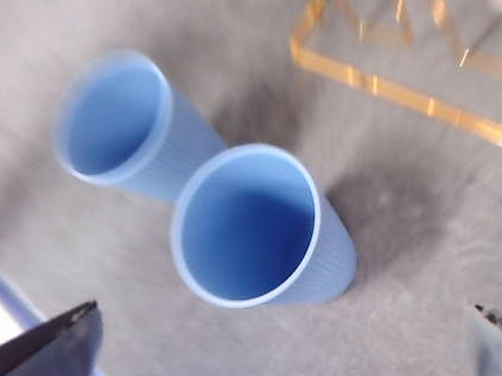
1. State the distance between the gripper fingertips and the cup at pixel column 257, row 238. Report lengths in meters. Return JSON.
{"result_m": 0.207}
